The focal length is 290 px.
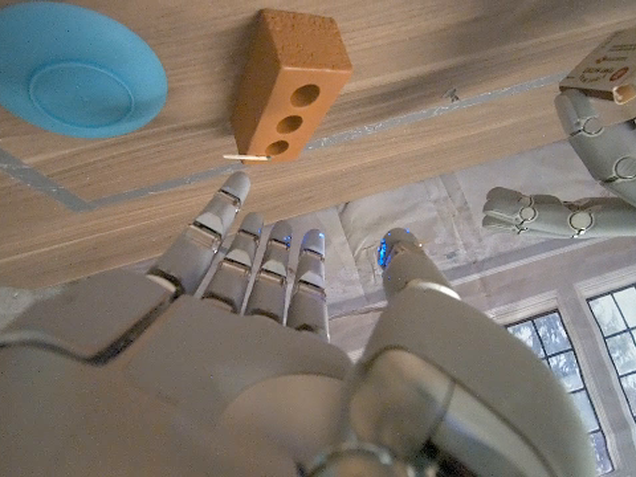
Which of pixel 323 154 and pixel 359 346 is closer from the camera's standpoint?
pixel 323 154

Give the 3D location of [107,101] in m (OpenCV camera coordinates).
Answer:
(-0.135, -0.081, 0.176)

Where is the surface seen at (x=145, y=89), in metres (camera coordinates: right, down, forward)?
(-0.113, -0.090, 0.183)

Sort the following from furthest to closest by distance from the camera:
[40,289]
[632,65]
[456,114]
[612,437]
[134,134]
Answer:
[612,437] → [40,289] → [456,114] → [134,134] → [632,65]

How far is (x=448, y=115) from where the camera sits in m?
0.401

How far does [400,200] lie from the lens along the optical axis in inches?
24.89

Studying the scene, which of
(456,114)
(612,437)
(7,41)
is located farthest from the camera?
(612,437)

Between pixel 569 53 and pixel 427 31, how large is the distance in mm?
223

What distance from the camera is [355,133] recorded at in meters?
0.354

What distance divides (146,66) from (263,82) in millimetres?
71

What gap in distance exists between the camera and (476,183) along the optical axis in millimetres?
666

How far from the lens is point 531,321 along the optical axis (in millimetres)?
599

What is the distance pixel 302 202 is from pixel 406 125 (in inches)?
7.86

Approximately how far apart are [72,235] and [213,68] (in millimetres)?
286

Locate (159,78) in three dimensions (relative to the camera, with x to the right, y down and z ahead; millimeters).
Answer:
(-104, -96, 184)

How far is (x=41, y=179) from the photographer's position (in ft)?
0.739

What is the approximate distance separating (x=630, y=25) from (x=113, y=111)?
50.0 centimetres

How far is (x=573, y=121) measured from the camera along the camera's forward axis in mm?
211

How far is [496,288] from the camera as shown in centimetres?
60.5

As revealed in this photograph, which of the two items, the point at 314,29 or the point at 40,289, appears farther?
the point at 40,289

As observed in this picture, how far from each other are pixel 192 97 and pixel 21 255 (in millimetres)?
322

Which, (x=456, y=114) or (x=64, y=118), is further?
(x=456, y=114)

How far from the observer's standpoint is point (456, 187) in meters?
0.658
